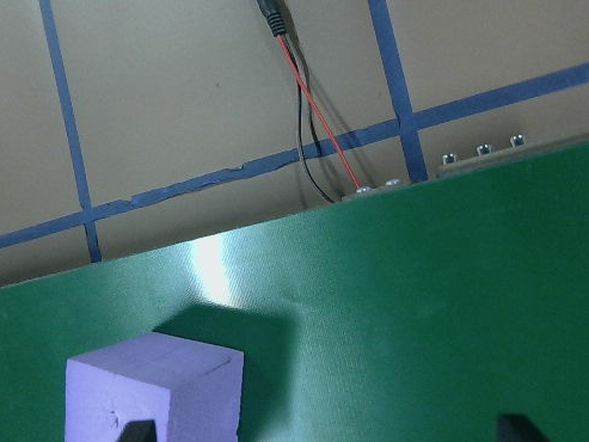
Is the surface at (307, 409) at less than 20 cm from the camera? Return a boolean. false
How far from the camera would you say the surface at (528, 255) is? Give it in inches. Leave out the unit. 8.9
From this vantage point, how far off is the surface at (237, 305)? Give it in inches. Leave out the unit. 10.9
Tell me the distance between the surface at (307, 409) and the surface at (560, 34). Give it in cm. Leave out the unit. 22.7
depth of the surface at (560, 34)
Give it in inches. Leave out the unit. 11.2
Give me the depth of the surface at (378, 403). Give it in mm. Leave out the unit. 251
